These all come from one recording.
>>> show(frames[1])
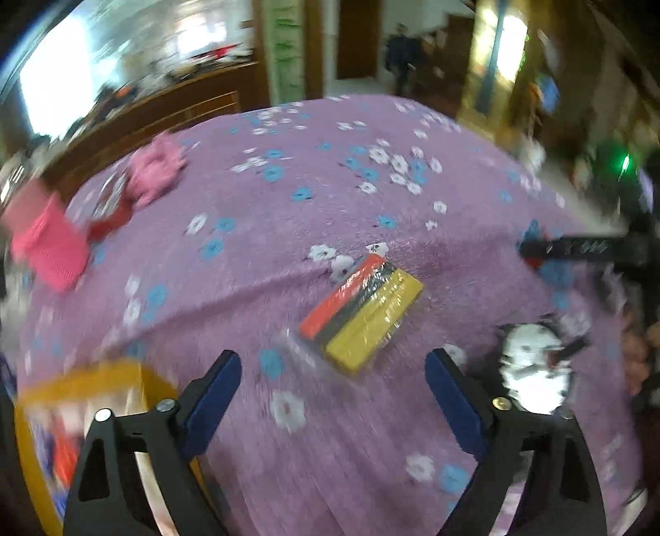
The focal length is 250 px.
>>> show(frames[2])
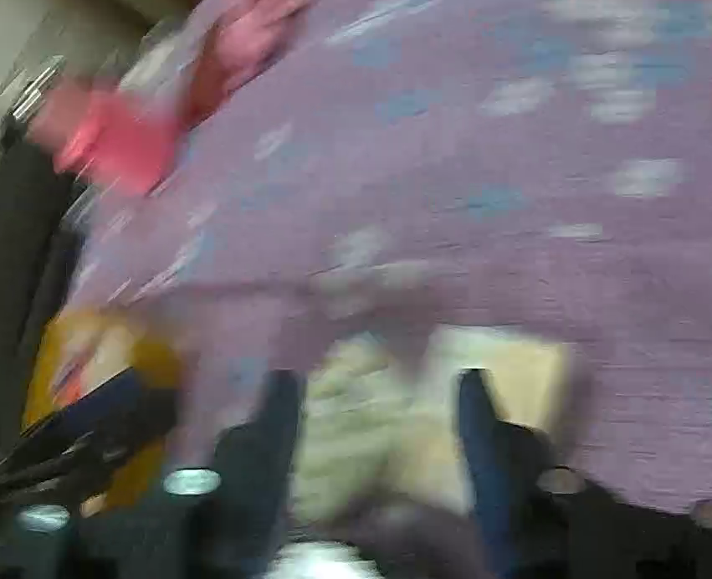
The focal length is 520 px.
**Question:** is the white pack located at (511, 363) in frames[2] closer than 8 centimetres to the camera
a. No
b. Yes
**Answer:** a.

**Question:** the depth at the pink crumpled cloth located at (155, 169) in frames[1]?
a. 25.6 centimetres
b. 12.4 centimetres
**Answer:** a.

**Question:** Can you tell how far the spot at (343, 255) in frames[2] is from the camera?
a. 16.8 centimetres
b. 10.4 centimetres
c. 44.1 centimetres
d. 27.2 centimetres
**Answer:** d.

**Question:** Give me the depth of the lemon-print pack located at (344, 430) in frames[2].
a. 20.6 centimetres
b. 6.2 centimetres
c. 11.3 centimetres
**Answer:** a.

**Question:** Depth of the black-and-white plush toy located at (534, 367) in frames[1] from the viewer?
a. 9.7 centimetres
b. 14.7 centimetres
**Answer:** a.

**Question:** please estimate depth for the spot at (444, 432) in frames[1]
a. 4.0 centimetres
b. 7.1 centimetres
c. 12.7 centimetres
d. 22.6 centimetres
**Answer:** c.

